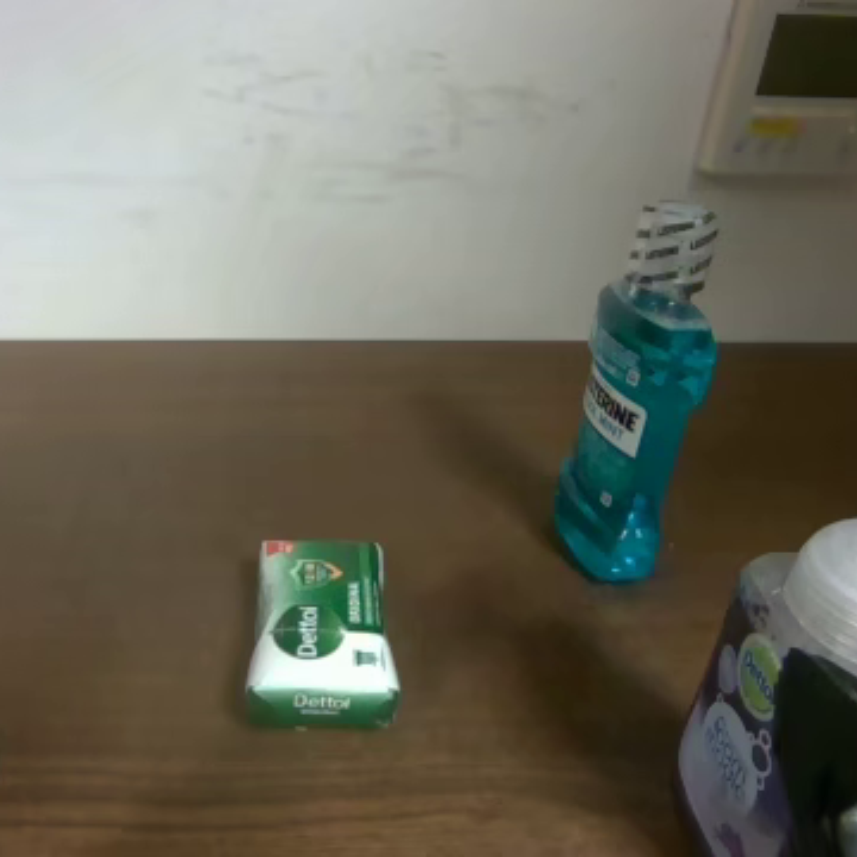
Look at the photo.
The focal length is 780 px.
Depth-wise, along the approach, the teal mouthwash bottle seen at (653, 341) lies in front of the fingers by 9.6 inches.
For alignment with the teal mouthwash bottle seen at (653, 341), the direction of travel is right.
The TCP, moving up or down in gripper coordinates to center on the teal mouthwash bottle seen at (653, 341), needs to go 1.3 inches down.
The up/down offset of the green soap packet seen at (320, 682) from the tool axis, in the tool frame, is 5.3 inches down.
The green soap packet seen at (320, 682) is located 7.9 inches from the end effector's fingertips.
